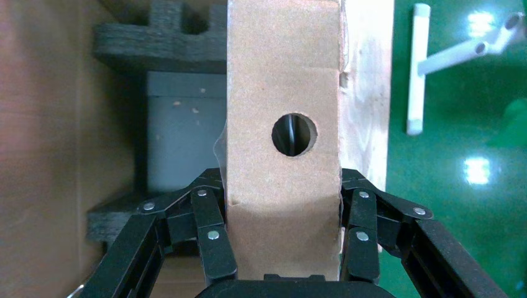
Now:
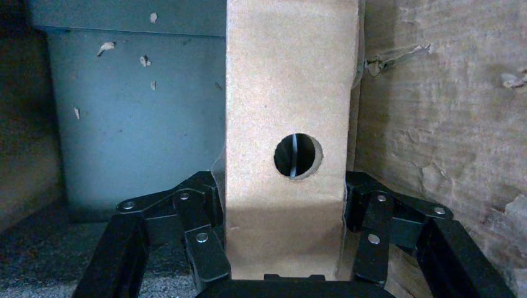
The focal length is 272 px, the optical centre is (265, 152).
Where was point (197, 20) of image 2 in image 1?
[223, 90]
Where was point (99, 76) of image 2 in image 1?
[171, 118]
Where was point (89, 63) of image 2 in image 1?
[167, 111]
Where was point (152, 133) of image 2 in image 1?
[196, 148]
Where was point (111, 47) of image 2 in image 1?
[179, 103]
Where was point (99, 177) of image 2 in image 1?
[165, 173]
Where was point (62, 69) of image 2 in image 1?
[153, 115]
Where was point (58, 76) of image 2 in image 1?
[151, 118]
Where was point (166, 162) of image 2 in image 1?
[202, 165]
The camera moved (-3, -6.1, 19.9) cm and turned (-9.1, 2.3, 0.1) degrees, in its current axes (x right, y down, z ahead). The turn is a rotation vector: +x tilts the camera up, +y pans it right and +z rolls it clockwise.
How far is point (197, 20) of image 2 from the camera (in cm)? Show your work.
Match in image 1: (223, 90)
Lens distortion: small
With the camera's turn undone = (223, 90) rotated by (9.1, -2.3, -0.1) degrees = (209, 42)
Parallax in y = 42 - 20 = 22 px
Pixels from centre = 42 - 152 = -110 px
Depth = (focal length * move down - pixels from centre * move ahead) / parallax = (272 * (-6.1) - (-110) * 19.9) / 22 = (-1659.2 - (-2189)) / 22 = 529.8 / 22 = 24.1 cm
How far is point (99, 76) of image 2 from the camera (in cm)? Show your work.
Match in image 1: (171, 118)
Lens distortion: small
With the camera's turn undone = (171, 118) rotated by (9.1, -2.3, -0.1) degrees = (155, 72)
Parallax in x = 155 - 99 = 56 px
Pixels from centre = 155 - 265 = -110 px
Depth = (focal length * move right - pixels from centre * move ahead) / parallax = (272 * (-3) - (-110) * 19.9) / 56 = (-816 - (-2189)) / 56 = 1373 / 56 = 24.5 cm
